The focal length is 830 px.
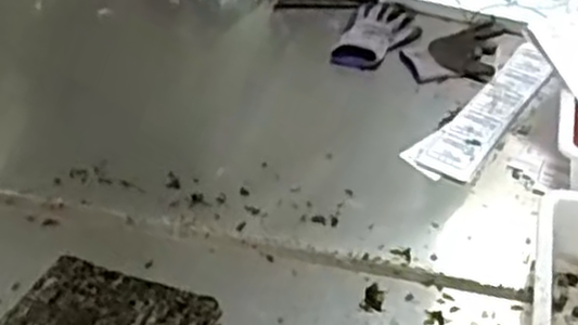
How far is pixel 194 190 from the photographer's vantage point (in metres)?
1.118

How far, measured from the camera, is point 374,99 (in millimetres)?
1231

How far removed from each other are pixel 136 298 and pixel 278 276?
0.185m

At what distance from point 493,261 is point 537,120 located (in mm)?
270

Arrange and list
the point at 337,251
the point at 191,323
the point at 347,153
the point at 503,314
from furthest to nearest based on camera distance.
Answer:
the point at 347,153
the point at 337,251
the point at 503,314
the point at 191,323

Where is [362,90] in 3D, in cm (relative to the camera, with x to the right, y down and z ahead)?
(11.1, -10.8, 124.6)

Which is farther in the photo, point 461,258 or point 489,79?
point 489,79

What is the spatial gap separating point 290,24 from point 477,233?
591 mm

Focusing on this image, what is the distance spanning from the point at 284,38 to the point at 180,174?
1.368 feet

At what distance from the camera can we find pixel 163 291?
2.845 ft

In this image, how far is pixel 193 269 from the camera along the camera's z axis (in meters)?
1.002

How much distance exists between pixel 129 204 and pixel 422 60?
0.494 meters

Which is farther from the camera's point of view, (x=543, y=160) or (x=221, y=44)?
(x=221, y=44)

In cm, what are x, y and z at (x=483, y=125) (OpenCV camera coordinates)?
(26.9, -5.2, 113.7)

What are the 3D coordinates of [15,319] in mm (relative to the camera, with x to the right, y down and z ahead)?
(-277, 160, 871)

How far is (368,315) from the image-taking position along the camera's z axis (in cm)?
92.2

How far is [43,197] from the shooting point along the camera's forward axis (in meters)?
1.132

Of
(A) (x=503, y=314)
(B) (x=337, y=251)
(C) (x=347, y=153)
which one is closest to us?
(A) (x=503, y=314)

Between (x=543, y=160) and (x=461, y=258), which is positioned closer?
(x=461, y=258)

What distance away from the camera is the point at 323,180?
1.110 metres

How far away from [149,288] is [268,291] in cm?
15.2

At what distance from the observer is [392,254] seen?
99.9 centimetres

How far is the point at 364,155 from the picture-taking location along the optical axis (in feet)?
3.742
